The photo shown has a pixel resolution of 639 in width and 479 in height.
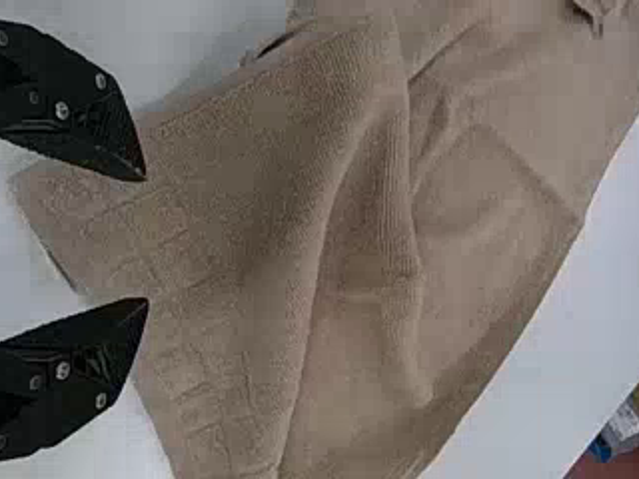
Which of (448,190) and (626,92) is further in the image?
(626,92)

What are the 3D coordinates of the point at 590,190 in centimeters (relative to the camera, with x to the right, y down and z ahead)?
(23.2, -4.2, 38.0)

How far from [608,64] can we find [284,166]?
30.3 cm

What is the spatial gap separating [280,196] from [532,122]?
0.220 meters

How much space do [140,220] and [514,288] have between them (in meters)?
0.293

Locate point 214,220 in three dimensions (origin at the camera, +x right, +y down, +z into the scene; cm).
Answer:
(-6.1, -1.1, 24.9)

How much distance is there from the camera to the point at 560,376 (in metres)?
0.416

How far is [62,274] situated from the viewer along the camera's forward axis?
8.83 inches

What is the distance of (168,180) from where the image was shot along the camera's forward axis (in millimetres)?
238

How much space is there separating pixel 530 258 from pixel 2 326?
0.371 m

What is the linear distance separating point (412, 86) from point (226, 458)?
10.81 inches

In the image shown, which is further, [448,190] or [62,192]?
[448,190]

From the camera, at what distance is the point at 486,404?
37.8cm

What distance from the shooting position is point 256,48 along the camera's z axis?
248mm

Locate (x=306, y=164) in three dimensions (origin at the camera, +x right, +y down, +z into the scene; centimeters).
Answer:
(-0.7, -4.1, 23.7)

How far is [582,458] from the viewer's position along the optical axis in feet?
6.286

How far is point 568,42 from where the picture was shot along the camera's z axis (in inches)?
13.43

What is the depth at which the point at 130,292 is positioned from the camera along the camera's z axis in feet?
0.788

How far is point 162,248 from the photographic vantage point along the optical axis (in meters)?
0.243

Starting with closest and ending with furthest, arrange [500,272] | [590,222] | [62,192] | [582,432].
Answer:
1. [62,192]
2. [500,272]
3. [590,222]
4. [582,432]

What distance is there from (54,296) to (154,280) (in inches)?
2.02

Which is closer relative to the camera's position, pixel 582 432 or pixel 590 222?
pixel 590 222

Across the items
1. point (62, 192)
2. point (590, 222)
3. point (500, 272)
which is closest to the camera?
point (62, 192)
